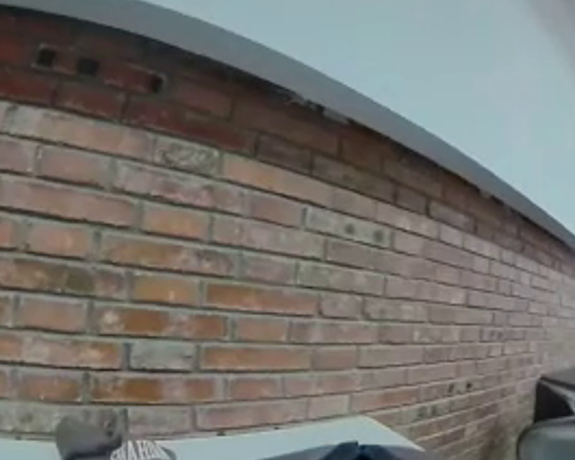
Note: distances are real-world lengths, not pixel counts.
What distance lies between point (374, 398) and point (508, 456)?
1.012 meters

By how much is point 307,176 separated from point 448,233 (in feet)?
1.552

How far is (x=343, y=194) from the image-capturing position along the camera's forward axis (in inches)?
28.47

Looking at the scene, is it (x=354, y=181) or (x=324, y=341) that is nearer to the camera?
(x=324, y=341)

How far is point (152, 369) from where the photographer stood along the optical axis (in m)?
0.534

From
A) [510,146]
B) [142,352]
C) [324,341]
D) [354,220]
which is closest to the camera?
[142,352]

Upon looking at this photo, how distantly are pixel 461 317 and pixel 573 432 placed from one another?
0.936 metres

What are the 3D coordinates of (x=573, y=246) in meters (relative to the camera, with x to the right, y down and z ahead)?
(1.385, 0.032, 1.231)

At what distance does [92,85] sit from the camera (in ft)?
1.729

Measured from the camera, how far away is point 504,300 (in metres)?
1.007

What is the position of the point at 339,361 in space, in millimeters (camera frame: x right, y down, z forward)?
(111, 296, 692)

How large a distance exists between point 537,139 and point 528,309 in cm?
69.6

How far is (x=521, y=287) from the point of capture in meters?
1.072

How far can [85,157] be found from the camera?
0.520 metres

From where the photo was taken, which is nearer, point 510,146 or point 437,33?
point 437,33

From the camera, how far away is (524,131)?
2.889 feet

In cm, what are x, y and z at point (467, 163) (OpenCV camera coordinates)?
(44.8, -18.2, 75.5)

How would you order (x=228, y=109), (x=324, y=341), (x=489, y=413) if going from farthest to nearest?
(x=489, y=413), (x=324, y=341), (x=228, y=109)

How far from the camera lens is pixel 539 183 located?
0.914 meters

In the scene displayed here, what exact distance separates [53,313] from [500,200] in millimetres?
1263

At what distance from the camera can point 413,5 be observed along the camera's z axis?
67.7 cm

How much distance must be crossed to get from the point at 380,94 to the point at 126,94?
0.456 metres

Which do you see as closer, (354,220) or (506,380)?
(354,220)
